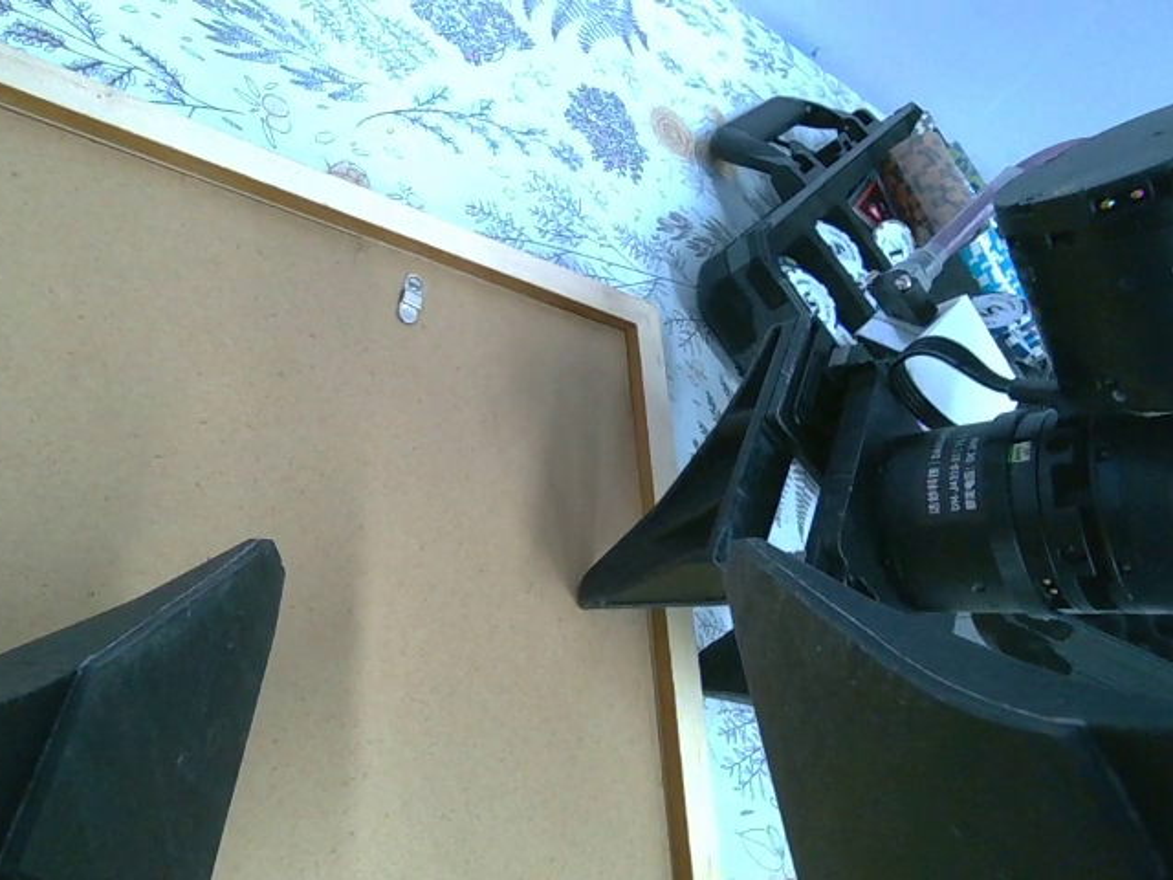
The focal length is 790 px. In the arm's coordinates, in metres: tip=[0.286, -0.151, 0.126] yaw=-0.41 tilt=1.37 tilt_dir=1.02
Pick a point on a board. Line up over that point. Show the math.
Board: at (90, 376)
Going straight down, the gripper lands at: (290, 649)
Offset right in the picture ~ -0.070 m
Offset up in the picture ~ 0.070 m
Picture right, in the arm's axes = (cos(yaw), sin(yaw)) = (cos(-0.41), sin(-0.41)) = (0.917, -0.399)
Picture up, in the arm's axes = (-sin(yaw), cos(yaw)) = (0.399, 0.917)
Move = offset right * picture right + offset up * picture up = -0.070 * (0.917, -0.399) + 0.070 * (0.399, 0.917) = (-0.036, 0.092) m
New position = tip + move = (0.286, -0.151) + (-0.036, 0.092) = (0.250, -0.059) m
Length of the move = sqrt((-0.036)**2 + 0.092**2) = 0.099 m
Lined up before moving (within 0.02 m)? 0.099 >= 0.02, so no
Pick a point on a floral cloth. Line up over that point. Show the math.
Floral cloth: at (523, 114)
Going straight down, the gripper lands at: (290, 649)
Offset right in the picture ~ 0.082 m
Offset up in the picture ~ 0.272 m
Picture right, in the arm's axes = (cos(yaw), sin(yaw)) = (cos(-0.41), sin(-0.41)) = (0.917, -0.399)
Picture up, in the arm's axes = (-sin(yaw), cos(yaw)) = (0.399, 0.917)
Move = offset right * picture right + offset up * picture up = 0.082 * (0.917, -0.399) + 0.272 * (0.399, 0.917) = (0.184, 0.217) m
New position = tip + move = (0.286, -0.151) + (0.184, 0.217) = (0.470, 0.066) m
Length of the move = sqrt(0.184**2 + 0.217**2) = 0.285 m
Lined up before moving (within 0.02 m)? 0.285 >= 0.02, so no
